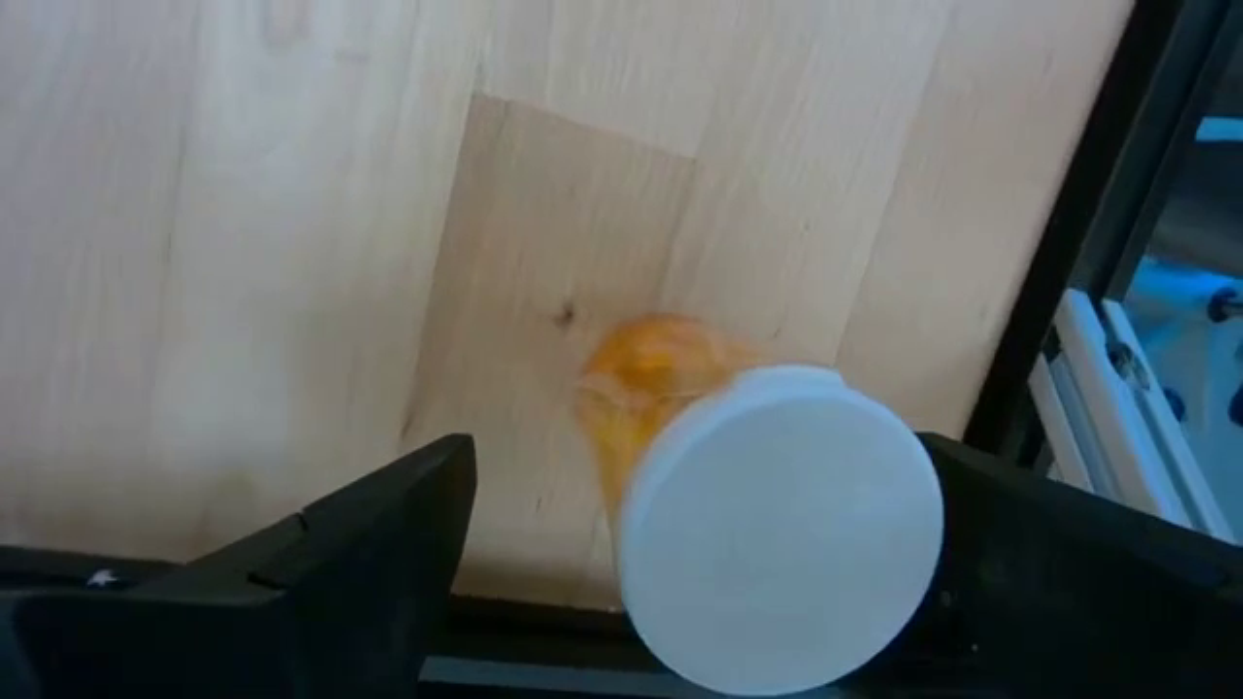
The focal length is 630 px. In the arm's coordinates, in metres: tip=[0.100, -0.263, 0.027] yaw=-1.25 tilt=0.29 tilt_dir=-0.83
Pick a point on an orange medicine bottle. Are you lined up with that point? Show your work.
Orange medicine bottle: pixel (651, 389)
Spot straight below the gripper: (685, 465)
Error right in the image ≈ -0.002 m
Error up in the image ≈ 0.009 m
Image right, in the arm's axes = (cos(yaw), sin(yaw)) = (cos(-1.25), sin(-1.25)) = (0.315, -0.949)
Image up, in the arm's axes = (-sin(yaw), cos(yaw)) = (0.949, 0.315)
Move = error right * image right + error up * image up = -0.002 * (0.315, -0.949) + 0.009 * (0.949, 0.315) = (0.008, 0.005) m
New position = tip + move = (0.100, -0.263) + (0.008, 0.005) = (0.108, -0.258) m
Distance to move = sqrt(0.008^2 + 0.005^2) = 0.009 m
Lined up (within 0.02 m)? 0.009 < 0.02, so yes
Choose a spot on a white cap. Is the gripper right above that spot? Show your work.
White cap: pixel (779, 525)
Spot straight below the gripper: (685, 465)
Error right in the image ≈ 0.003 m
Error up in the image ≈ 0.002 m
Image right, in the arm's axes = (cos(yaw), sin(yaw)) = (cos(-1.25), sin(-1.25)) = (0.315, -0.949)
Image up, in the arm's axes = (-sin(yaw), cos(yaw)) = (0.949, 0.315)
Move = error right * image right + error up * image up = 0.003 * (0.315, -0.949) + 0.002 * (0.949, 0.315) = (0.003, -0.002) m
New position = tip + move = (0.100, -0.263) + (0.003, -0.002) = (0.103, -0.265) m
Distance to move = sqrt(0.003^2 + (-0.002)^2) = 0.004 m
Lined up (within 0.02 m)? 0.004 < 0.02, so yes
